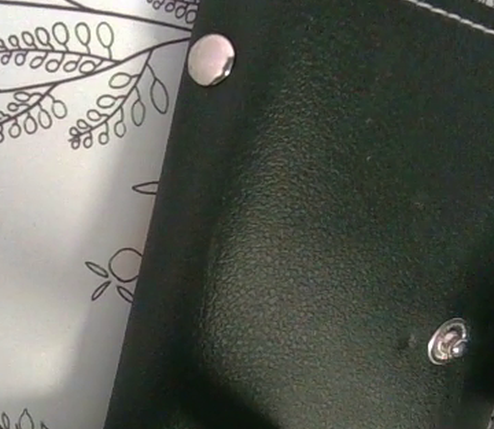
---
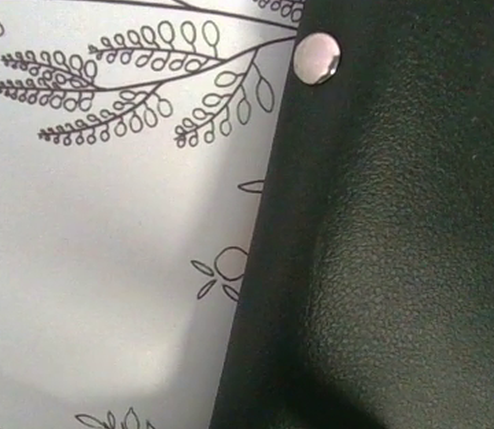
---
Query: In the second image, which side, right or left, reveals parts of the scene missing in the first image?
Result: Left.
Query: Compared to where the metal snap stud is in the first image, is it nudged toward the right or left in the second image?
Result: Right.
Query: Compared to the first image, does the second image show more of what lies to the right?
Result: No.
